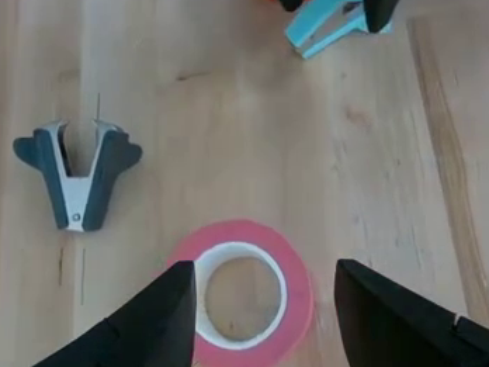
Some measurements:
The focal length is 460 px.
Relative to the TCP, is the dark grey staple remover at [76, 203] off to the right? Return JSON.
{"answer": false}
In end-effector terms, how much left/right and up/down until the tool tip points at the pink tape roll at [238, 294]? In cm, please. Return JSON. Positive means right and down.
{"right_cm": -0.8, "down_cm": 5.4}
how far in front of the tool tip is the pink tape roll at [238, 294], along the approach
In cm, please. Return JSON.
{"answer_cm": 8.6}
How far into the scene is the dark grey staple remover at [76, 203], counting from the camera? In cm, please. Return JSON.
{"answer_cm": 22.2}
